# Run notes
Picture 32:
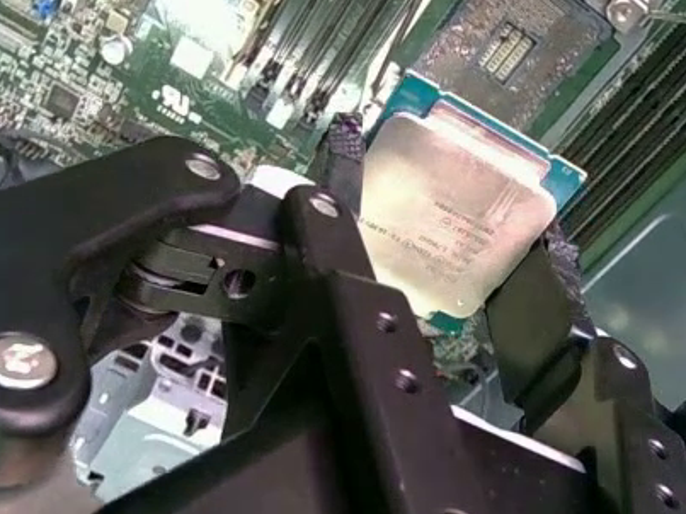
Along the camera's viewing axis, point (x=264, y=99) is 9.8 inches out.
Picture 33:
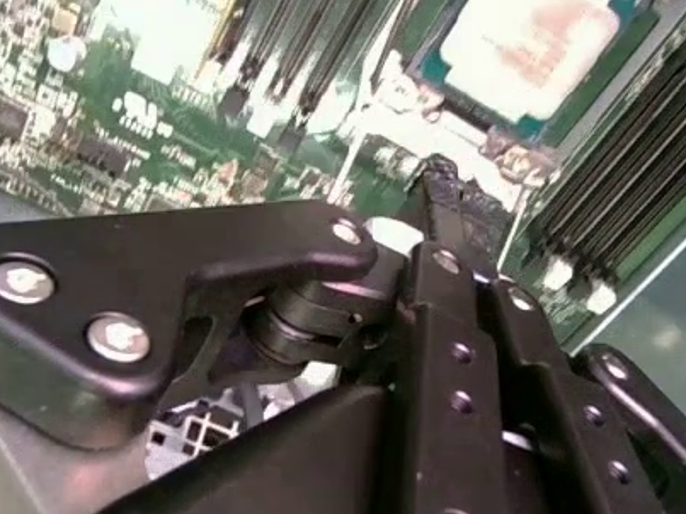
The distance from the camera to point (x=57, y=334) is 2.7 inches.
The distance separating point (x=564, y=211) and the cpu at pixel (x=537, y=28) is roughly 2.6 inches.
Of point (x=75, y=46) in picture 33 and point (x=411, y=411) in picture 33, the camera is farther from point (x=75, y=46) in picture 33.
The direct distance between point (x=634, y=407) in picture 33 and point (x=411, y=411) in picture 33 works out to 1.9 inches.
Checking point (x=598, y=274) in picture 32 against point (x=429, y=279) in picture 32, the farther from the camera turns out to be point (x=598, y=274) in picture 32.
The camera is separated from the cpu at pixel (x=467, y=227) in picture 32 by 5.7 inches.
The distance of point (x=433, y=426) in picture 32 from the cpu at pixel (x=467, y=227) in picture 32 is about 3.1 inches.
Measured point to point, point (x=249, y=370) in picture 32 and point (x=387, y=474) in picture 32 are 1.8 inches apart.
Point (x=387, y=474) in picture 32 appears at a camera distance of 2.5 inches.
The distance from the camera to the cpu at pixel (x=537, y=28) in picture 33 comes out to 7.8 inches.
